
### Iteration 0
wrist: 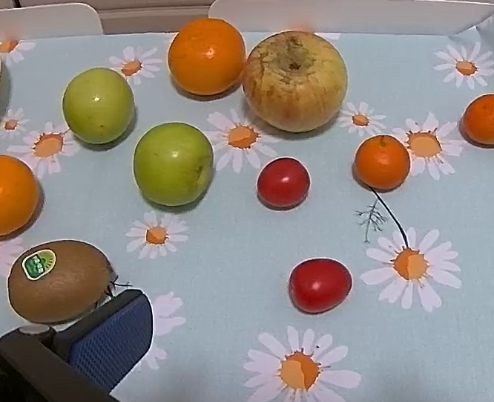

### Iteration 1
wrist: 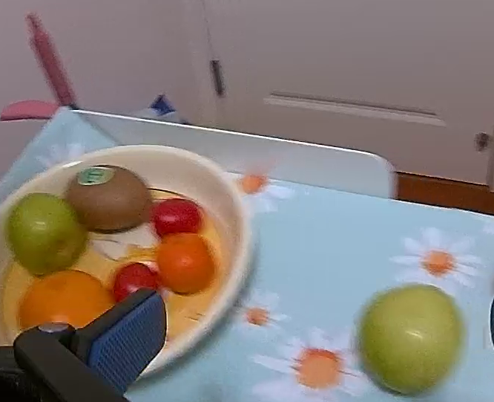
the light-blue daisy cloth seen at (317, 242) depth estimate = 0.359 metres.
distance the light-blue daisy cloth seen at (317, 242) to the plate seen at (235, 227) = 0.055 metres.
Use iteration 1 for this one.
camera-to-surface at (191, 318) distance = 0.324 metres.
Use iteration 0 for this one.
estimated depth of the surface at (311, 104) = 0.363 metres.
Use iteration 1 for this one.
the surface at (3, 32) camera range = 0.894 metres.
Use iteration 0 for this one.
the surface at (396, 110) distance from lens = 0.411 metres.
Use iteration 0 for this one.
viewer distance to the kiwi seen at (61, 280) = 0.303 metres.
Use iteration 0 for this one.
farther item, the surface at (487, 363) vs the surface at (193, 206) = The surface at (193, 206).
